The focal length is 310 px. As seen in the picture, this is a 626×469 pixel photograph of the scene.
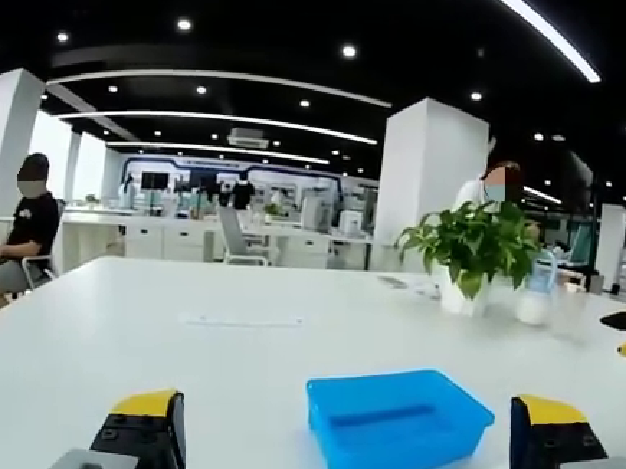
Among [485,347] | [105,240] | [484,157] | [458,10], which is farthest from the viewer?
[484,157]

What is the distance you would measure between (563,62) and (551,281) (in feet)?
7.87

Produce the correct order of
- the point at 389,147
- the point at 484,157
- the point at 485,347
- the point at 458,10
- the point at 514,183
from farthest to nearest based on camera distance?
the point at 389,147
the point at 484,157
the point at 458,10
the point at 514,183
the point at 485,347

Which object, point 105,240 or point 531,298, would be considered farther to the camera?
point 105,240

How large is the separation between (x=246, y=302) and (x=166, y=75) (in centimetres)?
363.0

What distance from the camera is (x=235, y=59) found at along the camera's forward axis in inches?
113.35

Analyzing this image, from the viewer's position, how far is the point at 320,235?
3.02m

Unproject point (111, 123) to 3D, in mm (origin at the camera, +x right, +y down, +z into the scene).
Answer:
(-3804, -2087, 4470)

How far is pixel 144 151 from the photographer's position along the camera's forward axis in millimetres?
5052

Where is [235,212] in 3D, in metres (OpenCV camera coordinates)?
(-0.635, -0.183, 2.418)

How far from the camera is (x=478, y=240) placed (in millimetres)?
639

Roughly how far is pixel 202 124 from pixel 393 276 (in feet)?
16.37

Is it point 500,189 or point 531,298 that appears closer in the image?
point 531,298

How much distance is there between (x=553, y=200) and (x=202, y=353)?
515.1 cm

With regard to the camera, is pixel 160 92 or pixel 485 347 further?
pixel 160 92

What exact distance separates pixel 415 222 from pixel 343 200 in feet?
6.81

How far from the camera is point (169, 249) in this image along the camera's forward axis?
2482 millimetres

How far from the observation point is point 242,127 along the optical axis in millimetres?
4929

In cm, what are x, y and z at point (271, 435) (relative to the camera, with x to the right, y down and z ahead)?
(-5.0, 20.7, 26.5)

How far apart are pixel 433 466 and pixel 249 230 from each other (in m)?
2.67

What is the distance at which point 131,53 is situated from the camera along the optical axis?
98.77 inches

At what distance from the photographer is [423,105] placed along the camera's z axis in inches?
115.42

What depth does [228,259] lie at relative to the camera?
2.03 metres
